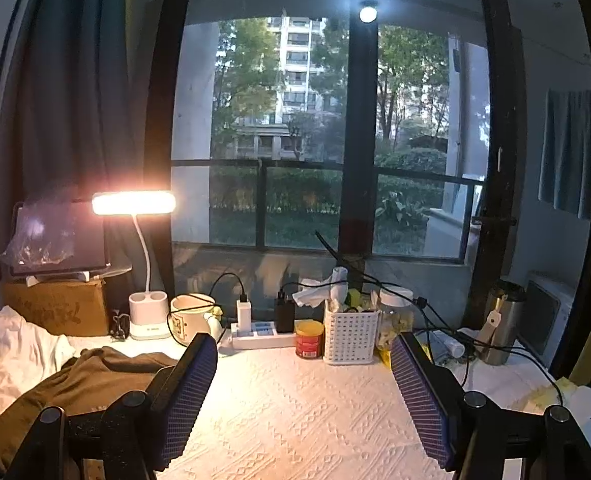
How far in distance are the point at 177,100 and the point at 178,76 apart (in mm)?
63

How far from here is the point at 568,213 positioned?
1.399 meters

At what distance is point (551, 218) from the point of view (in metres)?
1.730

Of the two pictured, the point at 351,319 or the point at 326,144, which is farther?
the point at 326,144

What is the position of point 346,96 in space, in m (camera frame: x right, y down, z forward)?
(0.111, -0.320, 0.640)

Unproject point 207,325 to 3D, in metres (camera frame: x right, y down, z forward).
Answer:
(-0.178, 0.171, 0.601)

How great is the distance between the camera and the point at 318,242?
2.356 ft

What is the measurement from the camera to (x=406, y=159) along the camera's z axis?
657 millimetres

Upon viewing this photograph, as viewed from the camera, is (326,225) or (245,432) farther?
(326,225)

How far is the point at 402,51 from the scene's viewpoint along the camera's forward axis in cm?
59.8

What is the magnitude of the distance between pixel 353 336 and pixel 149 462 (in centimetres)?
53.4

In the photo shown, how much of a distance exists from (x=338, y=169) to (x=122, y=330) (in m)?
0.590

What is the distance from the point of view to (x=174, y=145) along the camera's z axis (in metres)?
0.667

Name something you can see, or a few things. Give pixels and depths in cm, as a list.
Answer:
- olive garment (69, 399): 33.5 cm

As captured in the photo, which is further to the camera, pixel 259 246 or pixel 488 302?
pixel 259 246

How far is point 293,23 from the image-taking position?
0.600m

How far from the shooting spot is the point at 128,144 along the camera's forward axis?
55.7 cm

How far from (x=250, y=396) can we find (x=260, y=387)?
0.098ft
